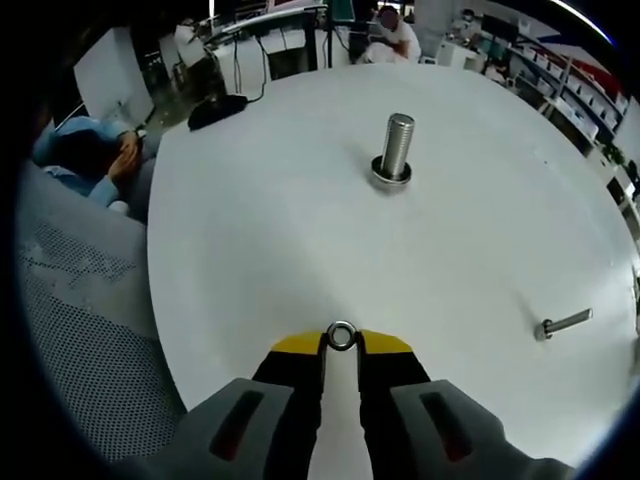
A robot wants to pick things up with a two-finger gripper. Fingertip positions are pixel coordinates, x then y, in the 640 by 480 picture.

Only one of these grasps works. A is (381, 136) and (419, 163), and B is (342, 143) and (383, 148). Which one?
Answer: A

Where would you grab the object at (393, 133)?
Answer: [[374, 146], [417, 155]]

